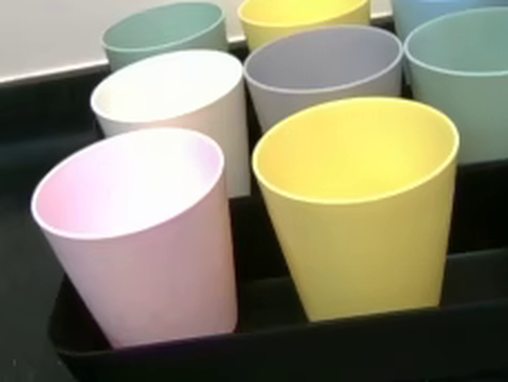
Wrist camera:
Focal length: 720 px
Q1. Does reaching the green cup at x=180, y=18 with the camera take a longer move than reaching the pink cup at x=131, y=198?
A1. Yes

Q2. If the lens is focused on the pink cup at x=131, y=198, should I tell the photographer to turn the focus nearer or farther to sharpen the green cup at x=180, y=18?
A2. Farther

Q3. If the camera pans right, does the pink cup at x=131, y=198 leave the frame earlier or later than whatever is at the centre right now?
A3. Earlier

